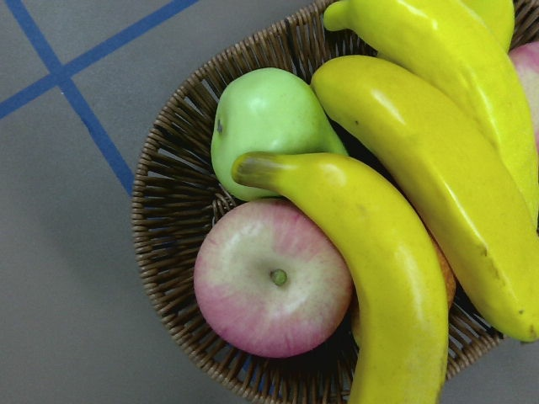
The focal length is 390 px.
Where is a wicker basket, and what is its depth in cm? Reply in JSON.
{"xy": [180, 199], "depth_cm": 24.5}
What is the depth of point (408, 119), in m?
0.175
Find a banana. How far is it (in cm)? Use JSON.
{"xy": [448, 170], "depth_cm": 17.1}
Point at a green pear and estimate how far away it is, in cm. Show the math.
Location: (270, 111)
Edge pixels: (212, 163), (318, 100)
Size in pixels = sqrt((318 - 212)^2 + (163 - 100)^2) = 123 px
True size ≈ 6.8 cm
Distance = focal length * true size / size in pixels = 390 * 6.8 / 123 = 21.6 cm
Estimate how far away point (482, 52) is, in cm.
17.6
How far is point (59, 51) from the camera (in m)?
0.274
